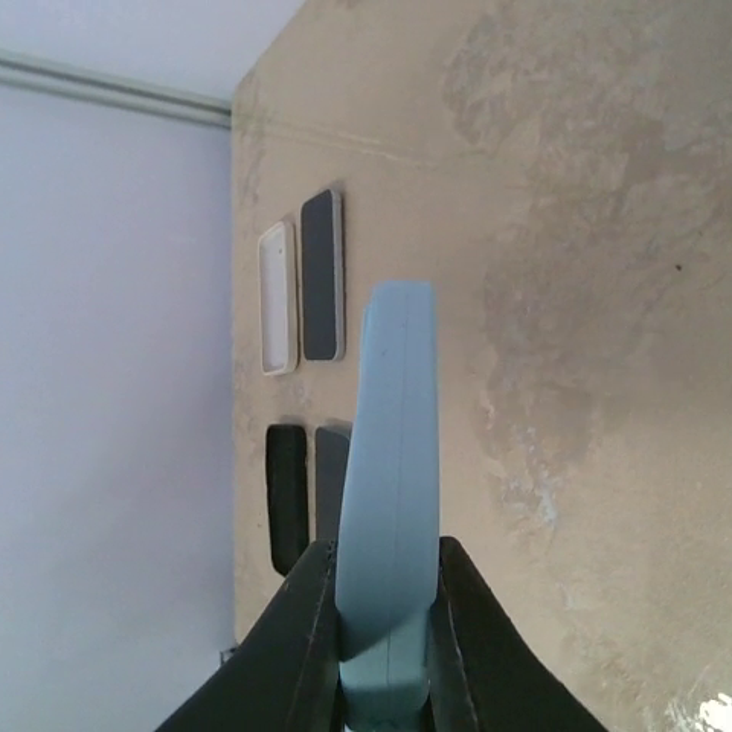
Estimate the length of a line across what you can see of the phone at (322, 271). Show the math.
Physical size ≈ 14.5 cm
Edges: (321, 192), (324, 360)
Size in the image = √((324 - 321)² + (360 - 192)²) = 168 px
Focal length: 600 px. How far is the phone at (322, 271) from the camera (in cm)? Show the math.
Depth = focal length · physical size / size in the image = 600 · 14.5 / 168 = 51.8 cm
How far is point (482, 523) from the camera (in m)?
0.356
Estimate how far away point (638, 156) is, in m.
0.267
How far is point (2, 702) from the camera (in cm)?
67.5
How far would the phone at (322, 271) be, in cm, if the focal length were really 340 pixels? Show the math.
Depth = focal length · physical size / size in the image = 340 · 14.5 / 168 = 29.3 cm
